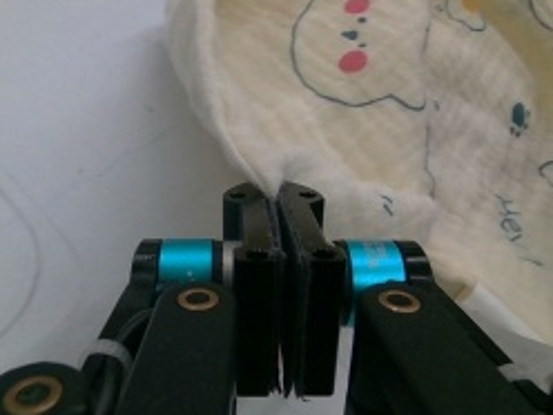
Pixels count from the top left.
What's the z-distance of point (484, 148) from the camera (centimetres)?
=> ~20.1 cm.
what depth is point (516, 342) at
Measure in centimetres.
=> ~12.9 cm.
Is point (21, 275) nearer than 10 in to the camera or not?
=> Yes.
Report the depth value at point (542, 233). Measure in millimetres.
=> ~186 mm.
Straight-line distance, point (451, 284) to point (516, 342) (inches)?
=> ~0.9 in.
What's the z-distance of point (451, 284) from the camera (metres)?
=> ~0.145 m.
